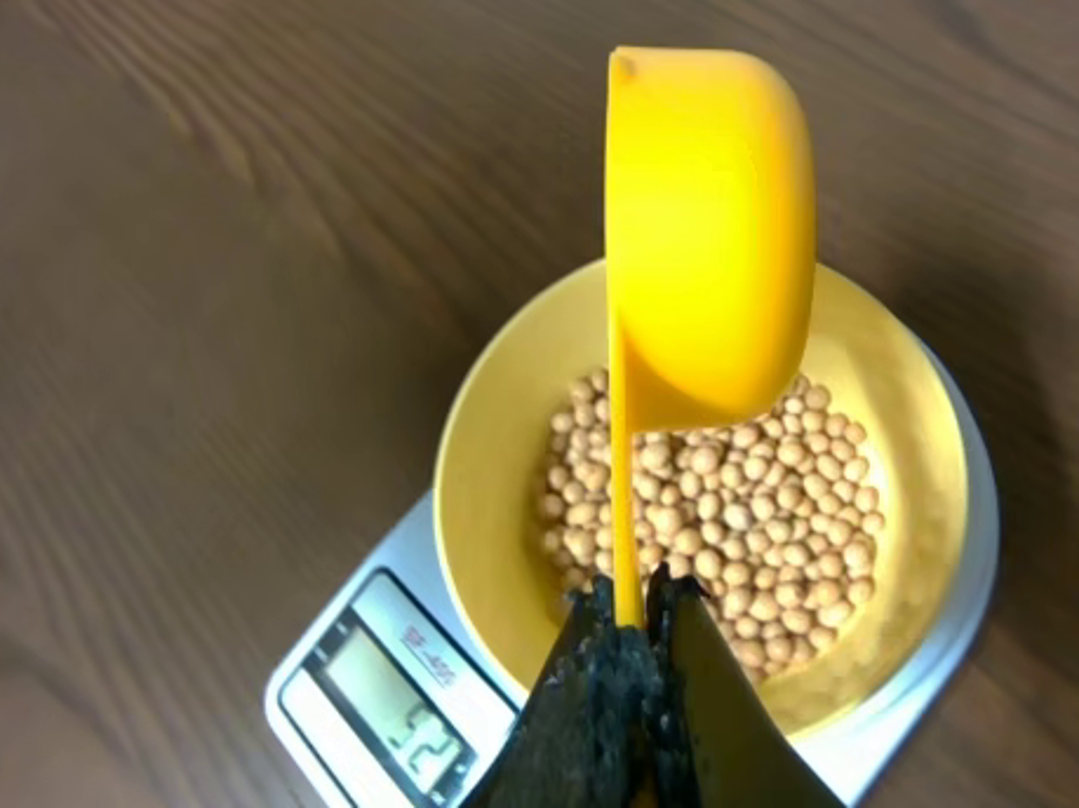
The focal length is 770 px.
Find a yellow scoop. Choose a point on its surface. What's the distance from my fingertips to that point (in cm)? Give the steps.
Where the fingertips would meet: pixel (611, 661), depth ~ 9.5 cm
Yellow scoop: pixel (706, 135), depth ~ 10.6 cm
Forward = object depth - fingertip depth = 10.6 - 9.5 = 1.1 cm
Right of the fingertips ~ 1.3 cm
Down from the fingertips ~ -6.9 cm
Distance = sqrt(forward**2 + right**2 + down**2) = sqrt(1.1**2 + 1.3**2 + (-6.9)**2) = 7.1 cm
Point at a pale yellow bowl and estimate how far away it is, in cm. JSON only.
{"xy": [863, 358], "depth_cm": 18.3}
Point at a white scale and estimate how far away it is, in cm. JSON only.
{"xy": [393, 703], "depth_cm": 22.9}
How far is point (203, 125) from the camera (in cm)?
38.8
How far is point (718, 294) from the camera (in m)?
0.11
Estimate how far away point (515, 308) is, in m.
0.30
